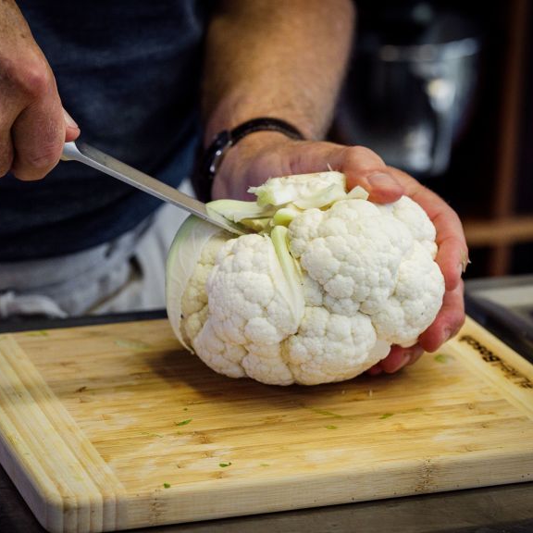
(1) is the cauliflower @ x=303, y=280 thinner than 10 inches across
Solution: Yes
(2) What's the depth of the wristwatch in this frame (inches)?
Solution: Approx. 42.9 inches
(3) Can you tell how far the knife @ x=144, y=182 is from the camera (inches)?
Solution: Approx. 36.6 inches
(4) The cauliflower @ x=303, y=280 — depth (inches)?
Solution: Approx. 36.0 inches
